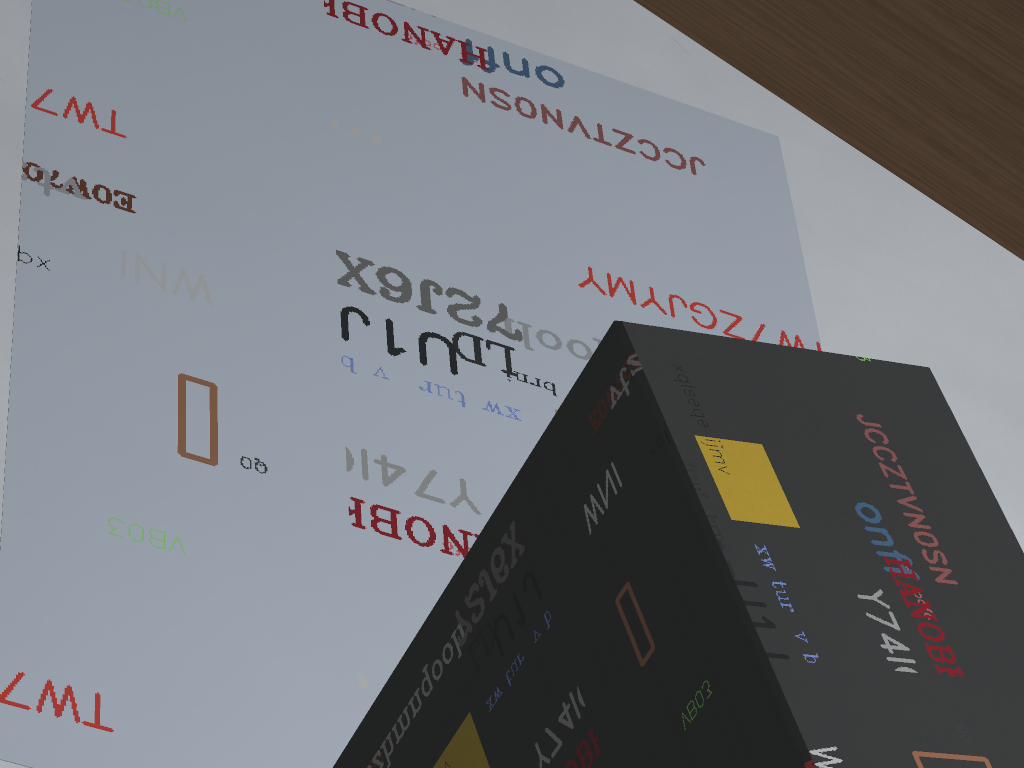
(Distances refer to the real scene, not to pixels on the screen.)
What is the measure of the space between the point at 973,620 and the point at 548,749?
0.07 meters

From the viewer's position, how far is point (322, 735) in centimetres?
70.8

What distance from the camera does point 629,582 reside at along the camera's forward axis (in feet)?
1.81

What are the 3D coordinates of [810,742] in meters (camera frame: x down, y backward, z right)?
(0.051, -0.508, 0.043)

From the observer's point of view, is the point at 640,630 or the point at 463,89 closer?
the point at 640,630

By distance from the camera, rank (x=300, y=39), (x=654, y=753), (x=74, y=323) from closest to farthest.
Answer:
(x=654, y=753)
(x=74, y=323)
(x=300, y=39)

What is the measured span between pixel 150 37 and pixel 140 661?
8.26 inches

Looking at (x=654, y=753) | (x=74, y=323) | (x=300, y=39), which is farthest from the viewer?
(x=300, y=39)

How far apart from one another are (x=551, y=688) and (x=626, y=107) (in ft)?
1.26

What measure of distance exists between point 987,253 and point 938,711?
44.7cm

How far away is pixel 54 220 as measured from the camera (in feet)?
2.59

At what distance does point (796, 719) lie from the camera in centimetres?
51.1

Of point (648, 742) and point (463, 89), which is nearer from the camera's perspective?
point (648, 742)

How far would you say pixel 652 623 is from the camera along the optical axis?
544 mm

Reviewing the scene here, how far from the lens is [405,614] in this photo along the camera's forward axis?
0.75 meters

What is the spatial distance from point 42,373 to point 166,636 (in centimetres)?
7.3

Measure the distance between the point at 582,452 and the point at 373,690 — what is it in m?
0.17

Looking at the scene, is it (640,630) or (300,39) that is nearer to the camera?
(640,630)

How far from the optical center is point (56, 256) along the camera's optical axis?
78.0 cm

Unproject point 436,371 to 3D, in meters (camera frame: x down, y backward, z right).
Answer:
(-0.003, -0.812, -0.017)

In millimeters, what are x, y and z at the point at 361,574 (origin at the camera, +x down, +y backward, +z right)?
(40, -749, -32)

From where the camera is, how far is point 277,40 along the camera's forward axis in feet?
2.89

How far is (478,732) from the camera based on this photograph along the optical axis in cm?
58.6
